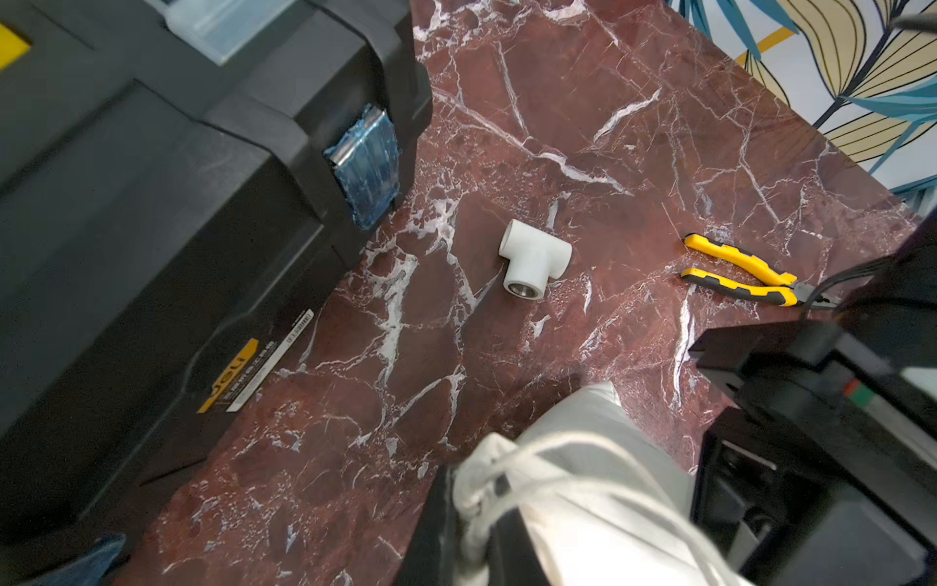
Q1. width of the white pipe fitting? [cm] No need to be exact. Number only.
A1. 6

